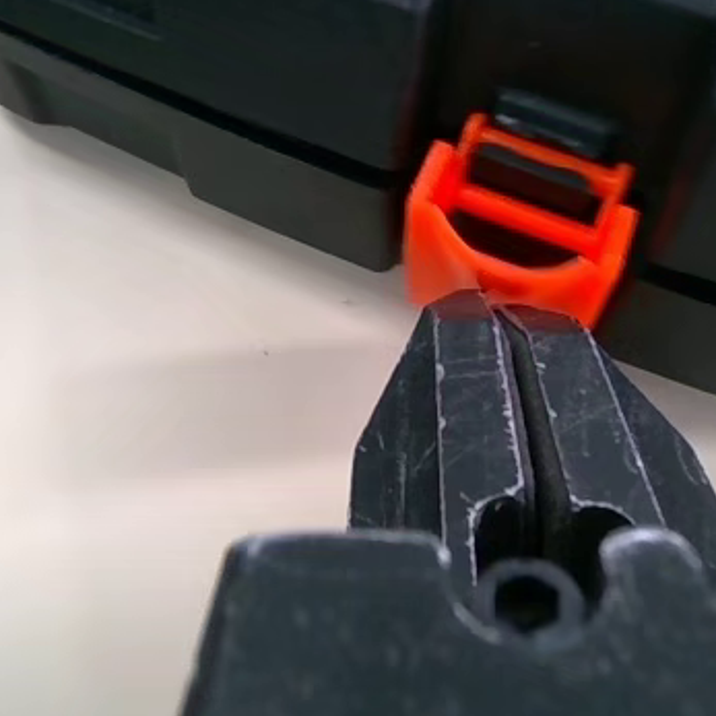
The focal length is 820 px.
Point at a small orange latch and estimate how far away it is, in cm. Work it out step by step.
Position in the image: (442, 263)
Opposite edges: (407, 204), (632, 232)
Apparent size = sqrt((632 - 407)**2 + (232 - 204)**2) = 227 px
Physical size ~ 2.7 cm
Depth = focal length * physical size / apparent size = 820 * 2.7 / 227 = 9.8 cm
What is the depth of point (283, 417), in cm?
12.0
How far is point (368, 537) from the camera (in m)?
0.051
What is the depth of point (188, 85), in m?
0.114
